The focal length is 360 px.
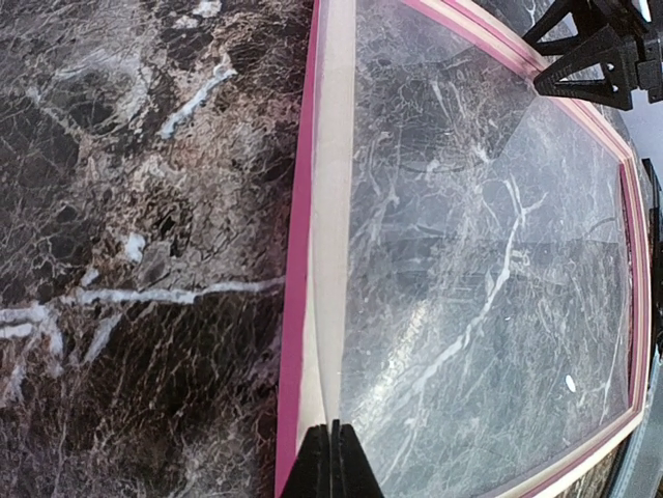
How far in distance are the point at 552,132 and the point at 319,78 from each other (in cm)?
21.7

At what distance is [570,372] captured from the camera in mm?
212

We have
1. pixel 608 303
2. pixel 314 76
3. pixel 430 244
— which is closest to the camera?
pixel 314 76

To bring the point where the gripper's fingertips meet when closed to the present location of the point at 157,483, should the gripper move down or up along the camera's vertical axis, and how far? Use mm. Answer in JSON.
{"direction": "down", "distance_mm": 27}

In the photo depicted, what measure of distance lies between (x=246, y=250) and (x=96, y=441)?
0.086 meters

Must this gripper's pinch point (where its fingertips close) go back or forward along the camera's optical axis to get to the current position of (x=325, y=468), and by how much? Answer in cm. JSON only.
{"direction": "back", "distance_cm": 1.8}

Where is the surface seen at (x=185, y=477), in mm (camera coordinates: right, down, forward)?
(-48, 79, 101)

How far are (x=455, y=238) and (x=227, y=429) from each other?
0.133m

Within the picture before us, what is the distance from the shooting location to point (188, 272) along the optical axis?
113 millimetres

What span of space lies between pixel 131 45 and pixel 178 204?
0.233 feet

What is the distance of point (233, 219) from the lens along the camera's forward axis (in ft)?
0.400

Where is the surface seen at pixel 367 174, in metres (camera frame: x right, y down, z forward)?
(0.019, -0.032, 0.149)

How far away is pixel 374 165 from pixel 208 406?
0.117m

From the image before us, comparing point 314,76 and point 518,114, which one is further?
point 518,114

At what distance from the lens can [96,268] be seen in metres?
0.099

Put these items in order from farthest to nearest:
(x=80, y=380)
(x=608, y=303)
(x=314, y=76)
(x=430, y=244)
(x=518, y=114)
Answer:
(x=608, y=303), (x=518, y=114), (x=430, y=244), (x=314, y=76), (x=80, y=380)

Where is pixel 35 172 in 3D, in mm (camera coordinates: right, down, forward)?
(-98, -27, 92)

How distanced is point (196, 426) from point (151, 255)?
6.0 cm

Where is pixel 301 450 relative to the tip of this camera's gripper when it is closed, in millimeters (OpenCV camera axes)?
(-7, -7, -17)

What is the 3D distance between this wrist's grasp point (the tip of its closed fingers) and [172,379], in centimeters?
5.5

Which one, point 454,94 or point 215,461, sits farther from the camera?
point 454,94

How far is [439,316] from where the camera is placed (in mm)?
158

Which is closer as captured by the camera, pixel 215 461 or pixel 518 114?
pixel 215 461

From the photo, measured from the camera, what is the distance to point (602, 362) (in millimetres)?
243

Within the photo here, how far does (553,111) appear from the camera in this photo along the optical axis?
24.9cm

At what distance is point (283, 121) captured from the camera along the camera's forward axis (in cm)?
13.6

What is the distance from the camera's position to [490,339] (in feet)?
0.564
